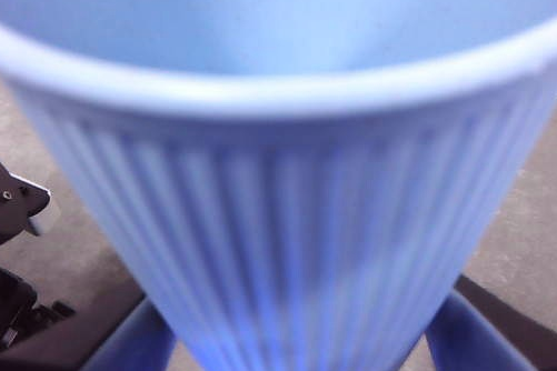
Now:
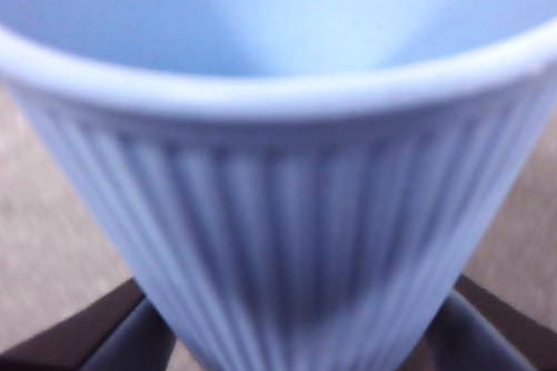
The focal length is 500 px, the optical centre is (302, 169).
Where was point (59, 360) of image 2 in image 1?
on the gripper
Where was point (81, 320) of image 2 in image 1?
on the gripper
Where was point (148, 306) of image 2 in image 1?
on the gripper
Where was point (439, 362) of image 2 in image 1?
on the gripper
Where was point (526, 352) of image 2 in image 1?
on the gripper
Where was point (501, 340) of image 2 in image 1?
on the gripper
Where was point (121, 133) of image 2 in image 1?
on the gripper
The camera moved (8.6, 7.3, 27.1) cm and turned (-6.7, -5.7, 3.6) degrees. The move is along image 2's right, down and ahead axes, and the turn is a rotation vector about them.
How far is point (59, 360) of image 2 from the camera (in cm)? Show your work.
Same point in image 1: it moves with the camera, so can't triangulate
Depth by eye ≈ 7.8 cm
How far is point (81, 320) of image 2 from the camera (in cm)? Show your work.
Same point in image 1: it moves with the camera, so can't triangulate
Depth by eye ≈ 9.2 cm
